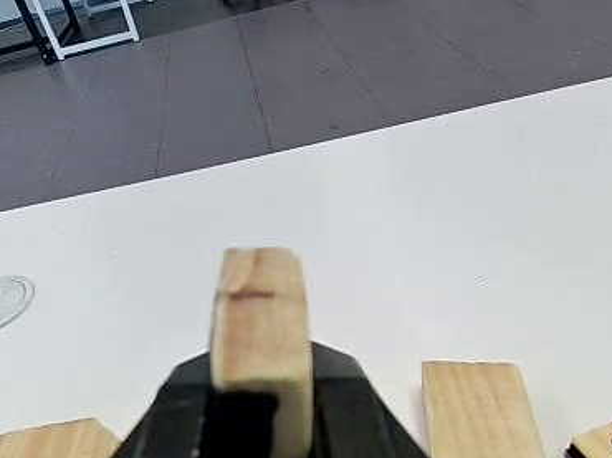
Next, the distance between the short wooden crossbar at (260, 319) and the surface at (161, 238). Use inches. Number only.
12.6
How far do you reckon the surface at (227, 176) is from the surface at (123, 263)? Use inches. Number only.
4.7
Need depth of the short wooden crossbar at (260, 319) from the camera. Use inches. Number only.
2.7
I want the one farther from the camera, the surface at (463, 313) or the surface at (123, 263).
surface at (123, 263)
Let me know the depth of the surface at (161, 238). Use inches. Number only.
14.6
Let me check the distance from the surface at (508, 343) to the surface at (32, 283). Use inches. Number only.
12.4
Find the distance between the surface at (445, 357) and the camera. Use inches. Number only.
9.6
